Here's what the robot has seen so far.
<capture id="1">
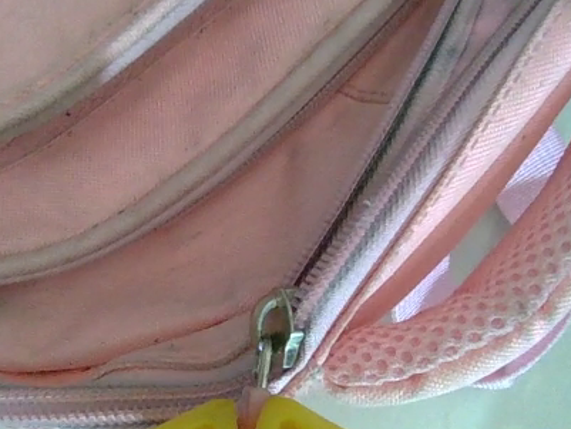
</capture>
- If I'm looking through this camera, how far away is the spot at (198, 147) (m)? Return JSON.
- {"estimate_m": 0.107}
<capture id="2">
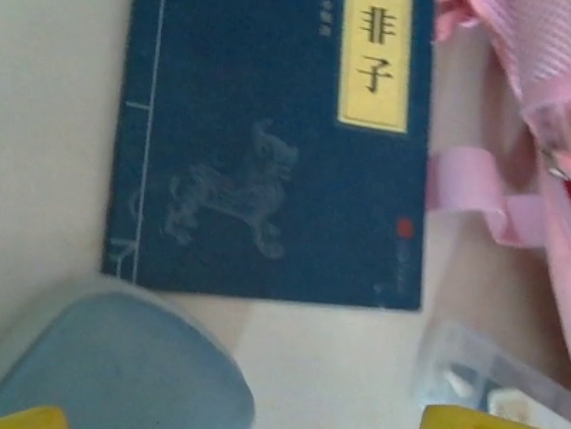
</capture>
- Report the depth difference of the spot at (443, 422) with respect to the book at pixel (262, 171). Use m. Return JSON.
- {"estimate_m": -0.131}
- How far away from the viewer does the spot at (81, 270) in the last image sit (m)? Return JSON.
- {"estimate_m": 0.189}
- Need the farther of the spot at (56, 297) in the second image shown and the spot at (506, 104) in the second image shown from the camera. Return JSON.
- {"estimate": "spot at (506, 104) in the second image shown"}
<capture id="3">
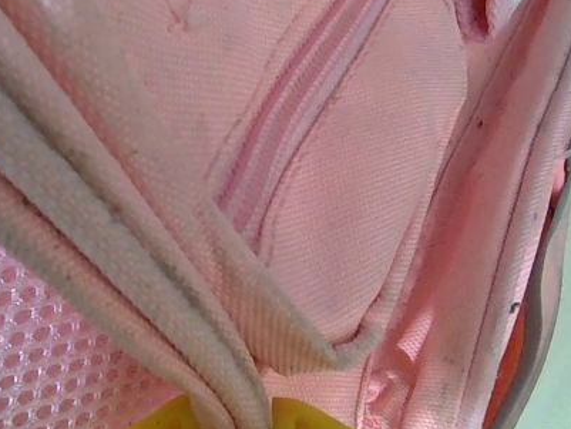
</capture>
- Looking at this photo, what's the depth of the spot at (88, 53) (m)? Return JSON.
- {"estimate_m": 0.065}
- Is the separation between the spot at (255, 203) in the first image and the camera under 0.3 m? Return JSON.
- {"estimate": true}
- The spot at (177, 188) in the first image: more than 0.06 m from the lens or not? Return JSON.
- {"estimate": true}
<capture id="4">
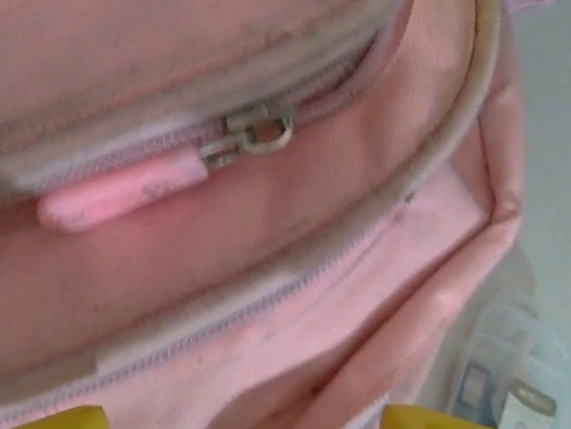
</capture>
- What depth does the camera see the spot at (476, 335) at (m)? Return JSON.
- {"estimate_m": 0.247}
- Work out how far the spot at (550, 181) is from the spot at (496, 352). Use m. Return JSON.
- {"estimate_m": 0.092}
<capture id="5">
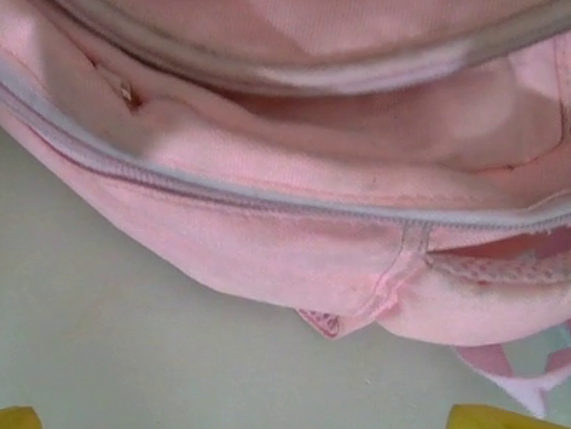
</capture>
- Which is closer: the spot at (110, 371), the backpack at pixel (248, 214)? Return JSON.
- {"estimate": "backpack at pixel (248, 214)"}
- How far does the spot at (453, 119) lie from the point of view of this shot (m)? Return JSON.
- {"estimate_m": 0.150}
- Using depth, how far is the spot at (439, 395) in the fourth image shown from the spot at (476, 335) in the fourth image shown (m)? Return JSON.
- {"estimate_m": 0.032}
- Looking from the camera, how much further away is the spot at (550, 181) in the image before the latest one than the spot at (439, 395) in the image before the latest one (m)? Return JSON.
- {"estimate_m": 0.050}
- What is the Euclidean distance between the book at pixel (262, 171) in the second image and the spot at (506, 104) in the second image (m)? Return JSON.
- {"estimate_m": 0.154}
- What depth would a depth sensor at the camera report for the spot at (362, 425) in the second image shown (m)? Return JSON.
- {"estimate_m": 0.239}
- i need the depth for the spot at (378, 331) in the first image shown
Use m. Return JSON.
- {"estimate_m": 0.098}
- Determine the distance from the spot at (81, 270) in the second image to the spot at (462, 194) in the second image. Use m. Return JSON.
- {"estimate_m": 0.151}
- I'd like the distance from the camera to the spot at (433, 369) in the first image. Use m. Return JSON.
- {"estimate_m": 0.096}
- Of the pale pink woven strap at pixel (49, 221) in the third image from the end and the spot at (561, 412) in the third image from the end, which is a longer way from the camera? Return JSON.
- {"estimate": "spot at (561, 412) in the third image from the end"}
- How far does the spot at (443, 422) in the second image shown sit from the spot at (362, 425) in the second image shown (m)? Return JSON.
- {"estimate_m": 0.165}
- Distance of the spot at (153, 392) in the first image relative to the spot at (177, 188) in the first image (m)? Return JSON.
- {"estimate_m": 0.038}
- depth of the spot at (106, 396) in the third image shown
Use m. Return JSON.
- {"estimate_m": 0.097}
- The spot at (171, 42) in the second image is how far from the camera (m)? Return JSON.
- {"estimate_m": 0.206}
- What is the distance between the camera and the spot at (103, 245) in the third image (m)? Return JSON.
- {"estimate_m": 0.063}
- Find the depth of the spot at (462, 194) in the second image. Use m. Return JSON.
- {"estimate_m": 0.234}
